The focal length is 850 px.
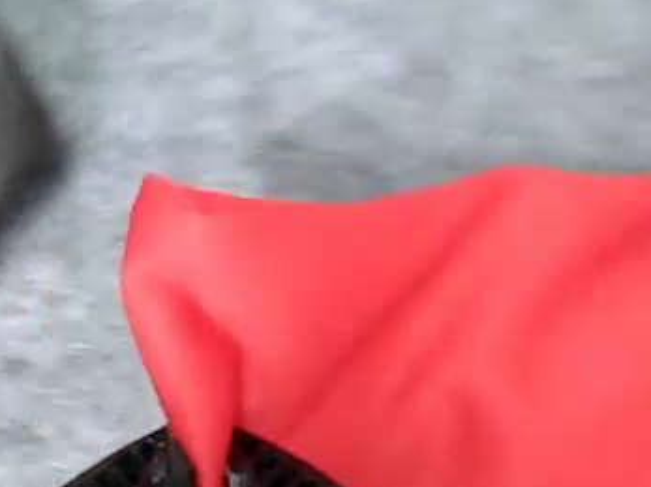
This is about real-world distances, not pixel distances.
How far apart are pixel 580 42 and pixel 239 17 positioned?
2.30 inches

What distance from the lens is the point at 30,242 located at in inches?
5.66

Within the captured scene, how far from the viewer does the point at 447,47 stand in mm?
150

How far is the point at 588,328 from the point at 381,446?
3.6cm

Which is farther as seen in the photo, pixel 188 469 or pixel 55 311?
pixel 55 311

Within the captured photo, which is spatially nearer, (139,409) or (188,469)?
(188,469)

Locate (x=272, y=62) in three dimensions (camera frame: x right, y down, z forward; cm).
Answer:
(-0.9, -3.0, 14.5)

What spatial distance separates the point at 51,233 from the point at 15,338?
0.020 m

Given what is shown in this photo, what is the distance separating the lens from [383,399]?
13.4 cm

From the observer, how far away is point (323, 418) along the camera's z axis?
133 mm

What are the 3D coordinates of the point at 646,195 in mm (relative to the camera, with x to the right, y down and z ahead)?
(47, -7, 133)

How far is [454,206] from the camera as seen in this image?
0.433 ft

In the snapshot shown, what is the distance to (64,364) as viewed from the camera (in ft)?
0.487

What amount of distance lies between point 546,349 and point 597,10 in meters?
0.060

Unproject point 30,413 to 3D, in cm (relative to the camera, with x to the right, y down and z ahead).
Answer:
(-5.3, 3.1, 14.9)

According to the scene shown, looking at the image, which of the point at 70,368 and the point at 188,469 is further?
the point at 70,368

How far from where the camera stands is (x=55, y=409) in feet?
0.491

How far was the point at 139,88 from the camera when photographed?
14.2 centimetres

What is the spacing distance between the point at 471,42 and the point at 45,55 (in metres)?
0.071

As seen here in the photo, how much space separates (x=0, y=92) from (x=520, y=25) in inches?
3.38

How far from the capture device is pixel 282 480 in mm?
110
